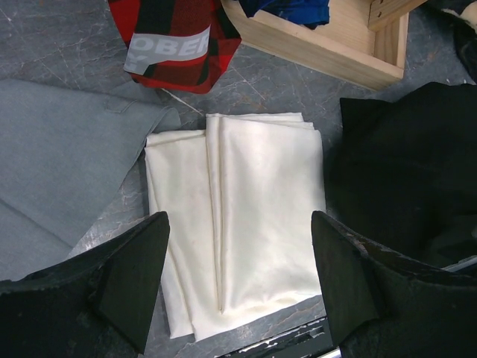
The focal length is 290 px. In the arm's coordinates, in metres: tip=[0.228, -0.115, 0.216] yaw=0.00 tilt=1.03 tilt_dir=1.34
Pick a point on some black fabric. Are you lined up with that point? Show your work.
Black fabric: at (401, 184)
Spot straight below the gripper: (182, 214)
Error right in the picture ≈ 0.285 m
Error up in the picture ≈ 0.035 m
Picture right, in the arm's axes = (cos(yaw), sin(yaw)) = (cos(0.00), sin(0.00)) = (1.000, 0.000)
Picture up, in the arm's axes = (-sin(yaw), cos(yaw)) = (0.000, 1.000)
Move = error right * picture right + error up * picture up = 0.285 * (1.000, 0.000) + 0.035 * (0.000, 1.000) = (0.285, 0.035) m
Target = tip + move = (0.228, -0.115) + (0.285, 0.035) = (0.513, -0.080) m
Length of the move = sqrt(0.285^2 + 0.035^2) = 0.287 m
Lined up (within 0.02 m)? 0.287 >= 0.02, so no
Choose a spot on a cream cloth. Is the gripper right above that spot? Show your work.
Cream cloth: at (276, 276)
Spot straight below the gripper: (182, 214)
Error right in the picture ≈ 0.116 m
Error up in the picture ≈ -0.077 m
Picture right, in the arm's axes = (cos(yaw), sin(yaw)) = (cos(0.00), sin(0.00)) = (1.000, 0.000)
Picture up, in the arm's axes = (-sin(yaw), cos(yaw)) = (0.000, 1.000)
Move = error right * picture right + error up * picture up = 0.116 * (1.000, 0.000) + (-0.077) * (0.000, 1.000) = (0.116, -0.077) m
Target = tip + move = (0.228, -0.115) + (0.116, -0.077) = (0.344, -0.192) m
Length of the move = sqrt(0.116^2 + (-0.077)^2) = 0.139 m
Lined up (within 0.02 m)? 0.139 >= 0.02, so no
